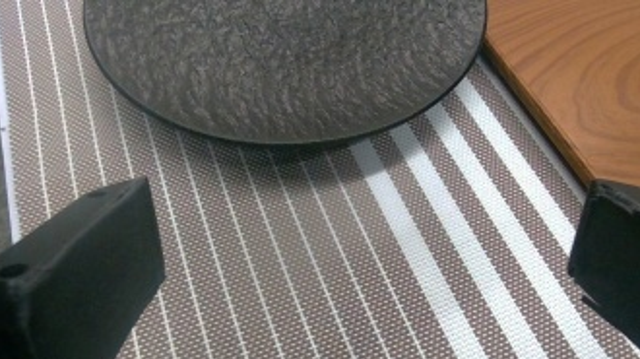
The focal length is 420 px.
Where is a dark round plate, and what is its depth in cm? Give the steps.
Location: (278, 72)
Endpoints: (105, 72), (464, 72)
Apparent size = 464 - 105 = 359 px
Actual size ≈ 16.4 cm
Distance = focal length · actual size / apparent size = 420 · 16.4 / 359 = 19.2 cm
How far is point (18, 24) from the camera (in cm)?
23.1
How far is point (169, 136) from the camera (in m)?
0.203
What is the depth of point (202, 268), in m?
0.174
